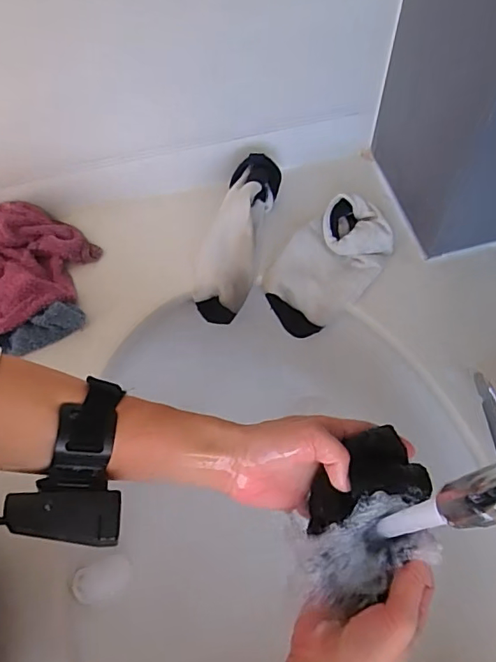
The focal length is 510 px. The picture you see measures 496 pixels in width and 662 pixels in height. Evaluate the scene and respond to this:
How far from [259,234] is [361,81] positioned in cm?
18.9

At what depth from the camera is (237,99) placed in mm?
515

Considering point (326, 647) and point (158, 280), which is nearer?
point (326, 647)

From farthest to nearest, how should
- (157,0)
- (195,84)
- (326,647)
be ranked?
(195,84)
(157,0)
(326,647)

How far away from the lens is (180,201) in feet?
1.872

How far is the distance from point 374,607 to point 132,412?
0.209 m

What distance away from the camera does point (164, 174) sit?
0.564m

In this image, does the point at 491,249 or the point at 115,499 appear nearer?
the point at 115,499

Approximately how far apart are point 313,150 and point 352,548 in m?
0.423

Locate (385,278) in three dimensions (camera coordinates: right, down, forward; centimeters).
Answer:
(14.0, -5.4, 52.0)

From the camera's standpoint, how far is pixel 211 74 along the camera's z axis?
490 mm

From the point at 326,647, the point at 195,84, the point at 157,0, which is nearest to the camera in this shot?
the point at 326,647

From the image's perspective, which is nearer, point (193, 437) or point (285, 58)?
point (193, 437)

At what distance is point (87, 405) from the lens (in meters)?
0.329

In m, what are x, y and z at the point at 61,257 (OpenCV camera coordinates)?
(-0.193, -0.076, 0.528)

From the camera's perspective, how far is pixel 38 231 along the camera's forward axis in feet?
1.758

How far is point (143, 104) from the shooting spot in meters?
0.509

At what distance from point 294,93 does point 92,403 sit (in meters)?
0.384

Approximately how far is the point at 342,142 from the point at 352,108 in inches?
1.54

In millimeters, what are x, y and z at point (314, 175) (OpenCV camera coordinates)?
(80, -186, 608)

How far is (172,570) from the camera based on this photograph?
44.9 centimetres

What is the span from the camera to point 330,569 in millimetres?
353

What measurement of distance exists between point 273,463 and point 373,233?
269 millimetres
